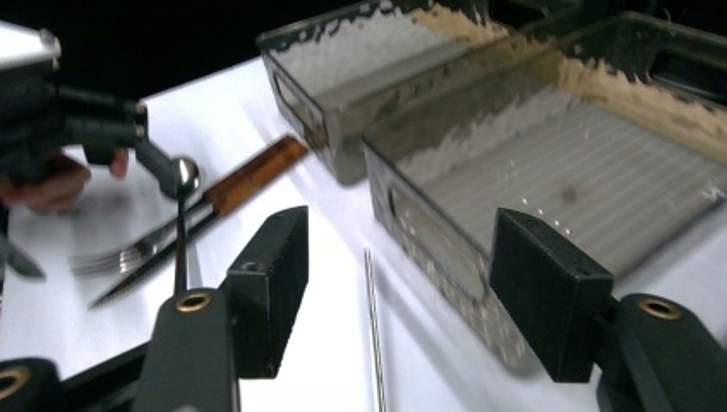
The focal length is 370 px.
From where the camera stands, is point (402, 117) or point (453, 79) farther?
point (453, 79)

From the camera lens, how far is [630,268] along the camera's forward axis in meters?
0.155

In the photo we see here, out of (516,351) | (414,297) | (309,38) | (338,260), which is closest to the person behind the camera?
(516,351)

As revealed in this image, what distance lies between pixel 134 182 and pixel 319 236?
20.1cm

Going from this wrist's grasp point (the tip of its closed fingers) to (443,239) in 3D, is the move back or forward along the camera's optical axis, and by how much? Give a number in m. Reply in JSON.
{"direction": "forward", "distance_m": 0.080}

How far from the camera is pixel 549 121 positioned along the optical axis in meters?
0.336

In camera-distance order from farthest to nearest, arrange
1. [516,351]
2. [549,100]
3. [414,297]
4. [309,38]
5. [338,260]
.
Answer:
[309,38] > [549,100] > [338,260] > [414,297] > [516,351]

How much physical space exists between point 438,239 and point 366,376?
0.087m

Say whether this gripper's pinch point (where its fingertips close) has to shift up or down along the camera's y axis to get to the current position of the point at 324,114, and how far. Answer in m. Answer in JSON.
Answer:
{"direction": "up", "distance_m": 0.071}

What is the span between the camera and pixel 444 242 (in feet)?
0.634

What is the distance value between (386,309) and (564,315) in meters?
0.170

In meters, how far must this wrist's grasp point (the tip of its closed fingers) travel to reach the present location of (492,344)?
0.128

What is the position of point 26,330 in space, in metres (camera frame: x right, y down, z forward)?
(-0.233, 0.086, 0.257)

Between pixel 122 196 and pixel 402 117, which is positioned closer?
pixel 402 117

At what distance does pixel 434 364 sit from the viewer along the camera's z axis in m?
0.208

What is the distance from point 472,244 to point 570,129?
222mm

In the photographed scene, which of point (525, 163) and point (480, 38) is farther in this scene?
point (480, 38)

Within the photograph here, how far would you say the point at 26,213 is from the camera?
1.117 feet

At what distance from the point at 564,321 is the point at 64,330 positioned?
0.309 m

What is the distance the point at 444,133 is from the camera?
274mm

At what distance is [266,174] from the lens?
323mm

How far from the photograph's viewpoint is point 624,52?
0.315 metres

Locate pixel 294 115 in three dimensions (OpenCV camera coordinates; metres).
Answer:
(-0.062, -0.081, 0.335)

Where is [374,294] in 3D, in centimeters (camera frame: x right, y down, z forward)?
(0.7, 5.7, 24.2)

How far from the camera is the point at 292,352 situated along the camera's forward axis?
0.223 metres

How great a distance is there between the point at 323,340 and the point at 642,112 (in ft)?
1.072

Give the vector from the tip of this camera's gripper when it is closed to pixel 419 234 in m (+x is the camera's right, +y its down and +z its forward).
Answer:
(0.024, 0.010, 0.110)
